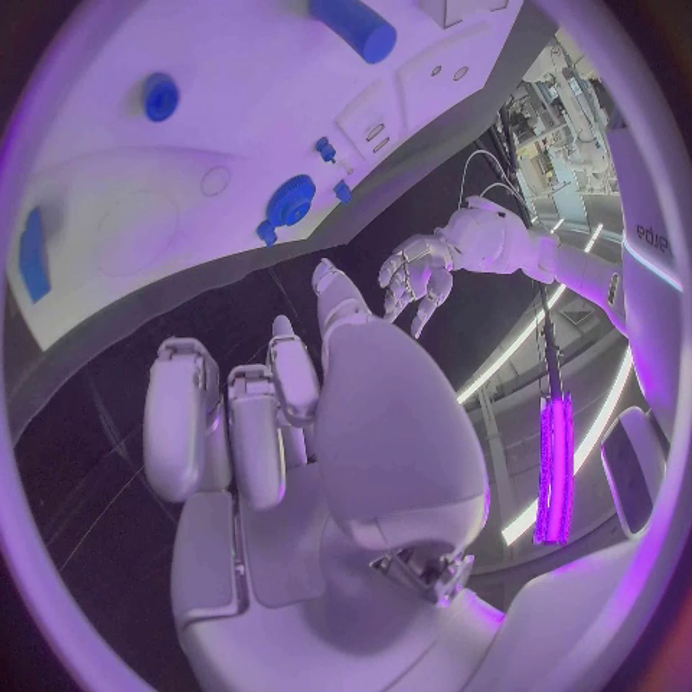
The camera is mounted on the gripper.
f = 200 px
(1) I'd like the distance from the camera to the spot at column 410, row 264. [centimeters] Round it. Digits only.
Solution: 27
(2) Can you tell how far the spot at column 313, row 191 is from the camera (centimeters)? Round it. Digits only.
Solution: 19
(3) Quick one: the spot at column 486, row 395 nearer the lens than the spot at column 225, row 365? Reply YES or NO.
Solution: NO.
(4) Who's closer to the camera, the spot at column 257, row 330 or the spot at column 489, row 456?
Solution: spot at column 257, row 330
